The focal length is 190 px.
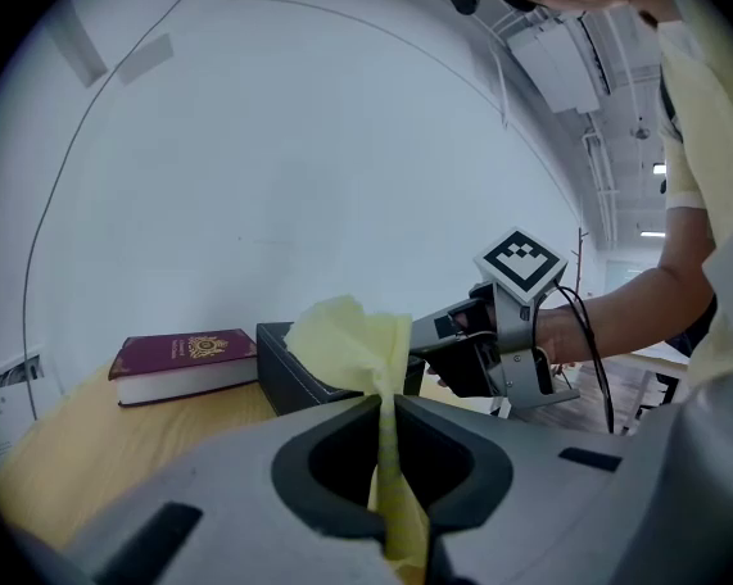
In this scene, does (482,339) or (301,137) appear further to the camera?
(301,137)

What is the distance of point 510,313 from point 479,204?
2.858ft

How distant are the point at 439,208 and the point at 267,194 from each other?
1.919 feet

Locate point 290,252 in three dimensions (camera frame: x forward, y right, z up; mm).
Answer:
(503, -203, 109)

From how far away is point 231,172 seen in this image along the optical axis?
42.2 centimetres

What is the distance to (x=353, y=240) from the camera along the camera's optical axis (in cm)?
56.7

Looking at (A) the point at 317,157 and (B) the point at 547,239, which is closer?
(A) the point at 317,157

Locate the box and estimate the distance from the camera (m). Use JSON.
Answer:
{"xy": [289, 372], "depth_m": 0.180}

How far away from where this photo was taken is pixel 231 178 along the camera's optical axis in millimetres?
424

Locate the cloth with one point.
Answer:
(352, 347)

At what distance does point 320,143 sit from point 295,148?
0.250 ft

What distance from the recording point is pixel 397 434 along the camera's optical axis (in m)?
0.086

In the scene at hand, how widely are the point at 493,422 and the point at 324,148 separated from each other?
2.271 feet

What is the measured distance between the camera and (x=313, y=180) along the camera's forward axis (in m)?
0.510

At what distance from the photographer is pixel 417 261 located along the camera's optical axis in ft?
2.160

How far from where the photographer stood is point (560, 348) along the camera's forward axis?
129mm

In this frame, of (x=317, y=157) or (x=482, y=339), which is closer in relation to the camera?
(x=482, y=339)

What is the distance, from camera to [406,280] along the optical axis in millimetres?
645

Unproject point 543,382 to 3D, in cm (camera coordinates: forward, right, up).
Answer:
(11.1, 14.2, -7.3)
